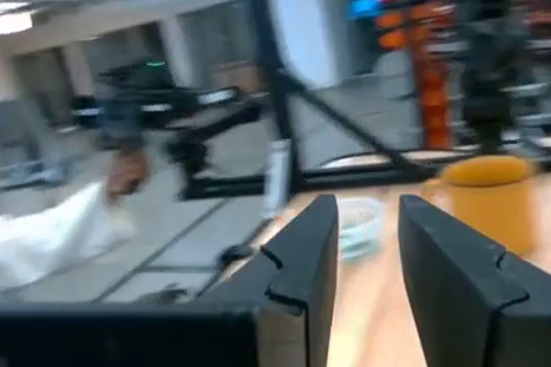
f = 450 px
**Along the gripper's forward direction, how far do the fingertips have left to the yellow mug? I need it in cm.**
33.6 centimetres

**Relative to where the hand is now, is the yellow mug left or right?**
right

